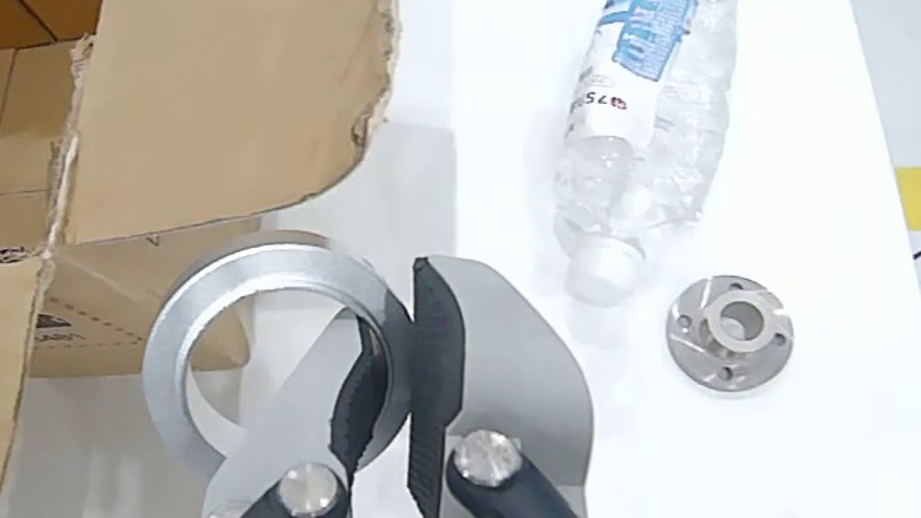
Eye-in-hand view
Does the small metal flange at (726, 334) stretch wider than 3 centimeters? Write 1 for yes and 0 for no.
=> 1
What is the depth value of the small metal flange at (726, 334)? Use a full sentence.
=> The camera sees the small metal flange at (726, 334) at a depth of 30.9 centimeters.
